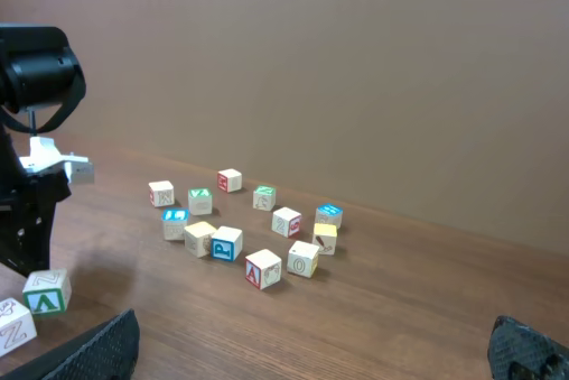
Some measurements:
**Question:** If the blue-edged cube at (226, 239) tows the numeral cube at (2, 324) behind it, which way is the pair heading in the image, left or right? Answer in JSON.
**Answer:** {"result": "right"}

**Question:** If I flick the cream cube at (47, 286) sideways toward whichever left-or-right border of the image is farthest, does it go left or right? Answer in JSON.
**Answer:** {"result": "right"}

**Question:** For someone looking through this camera's viewfinder, is the cream cube at (47, 286) on their left or right? Answer in JSON.
**Answer:** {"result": "left"}

**Question:** If x runs from the photo's left edge rightward, is the numeral cube at (2, 324)'s x minus the blue-edged cube at (226, 239)'s x negative? Answer in JSON.
**Answer:** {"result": "yes"}

